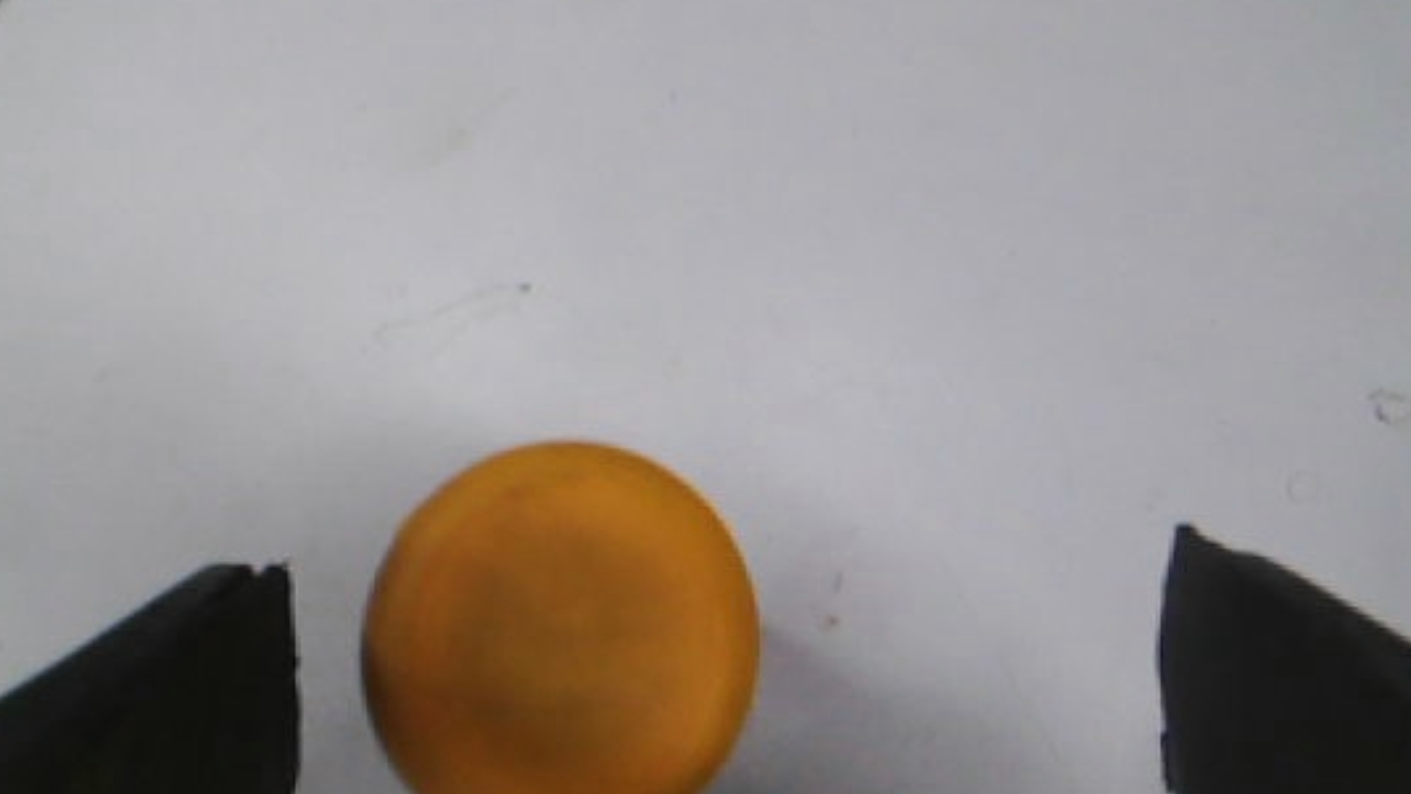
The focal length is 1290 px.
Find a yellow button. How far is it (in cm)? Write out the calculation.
Position in the image: (557, 634)
Edges: (365, 648), (758, 648)
Size in the image = 758 - 365 = 393 px
Physical size ~ 3.8 cm
Depth = focal length * physical size / size in the image = 1290 * 3.8 / 393 = 12.5 cm
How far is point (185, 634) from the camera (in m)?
0.088
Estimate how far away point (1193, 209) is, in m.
0.232
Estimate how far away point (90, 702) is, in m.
0.078
